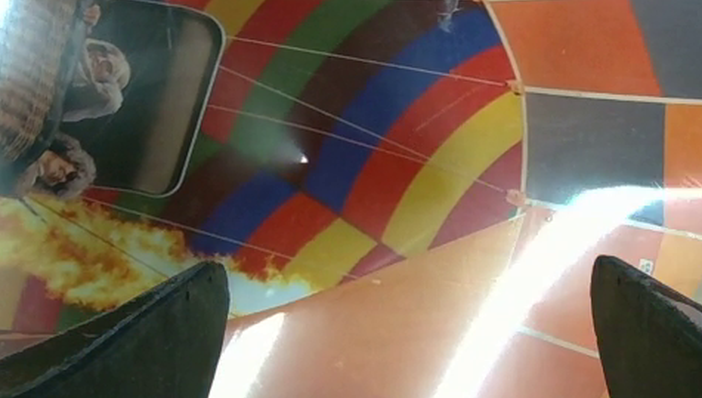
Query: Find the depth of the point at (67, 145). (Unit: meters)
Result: Maybe 0.137 meters.
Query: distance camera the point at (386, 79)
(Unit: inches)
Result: Its depth is about 6.1 inches.
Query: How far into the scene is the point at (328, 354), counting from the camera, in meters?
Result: Depth: 0.172 meters.
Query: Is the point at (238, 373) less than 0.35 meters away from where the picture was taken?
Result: Yes
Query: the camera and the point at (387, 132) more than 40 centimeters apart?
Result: No
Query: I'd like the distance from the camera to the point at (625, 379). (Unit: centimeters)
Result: 12.1 centimeters from the camera.
